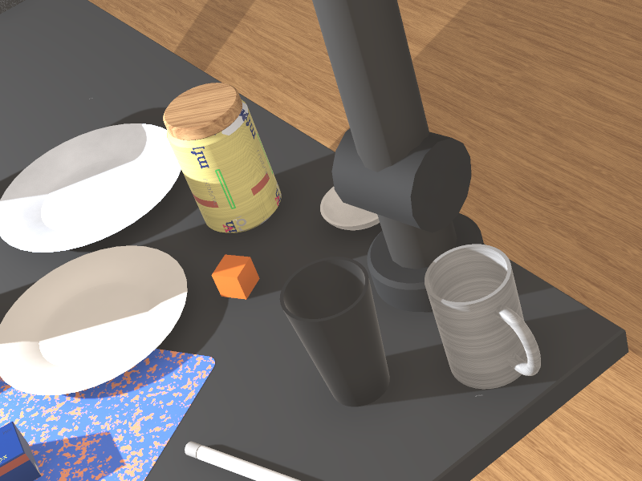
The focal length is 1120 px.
Estimate how far from the lens point 54,366 is.
[A] 7156 mm
[B] 1056 mm
[C] 3782 mm
[D] 1998 mm
Answer:
B
How far into the scene is the plate at pixel 91,320, counting from the camera?
[A] 620 mm
[B] 1934 mm
[C] 3414 mm
[D] 1095 mm
Answer:
D
I want to know how far the block at pixel 235,276 is from the camera.
[A] 643 mm
[B] 1044 mm
Answer:
B
